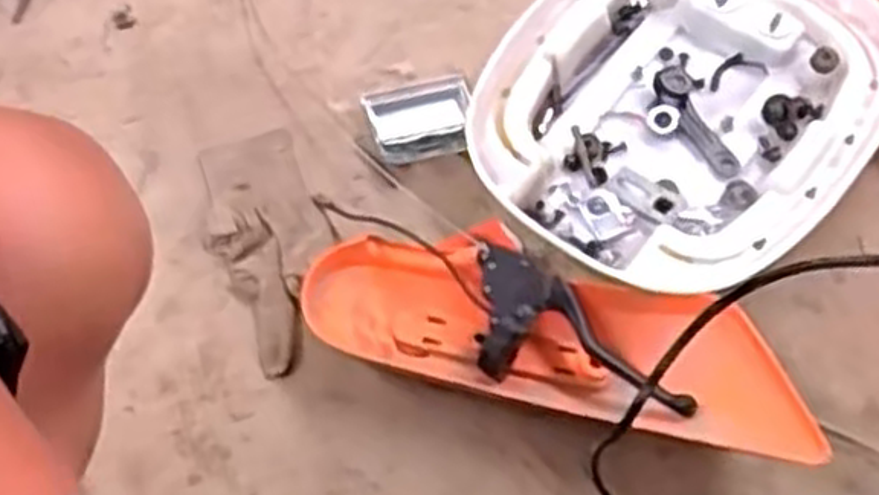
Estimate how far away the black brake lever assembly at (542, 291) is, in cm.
72.9
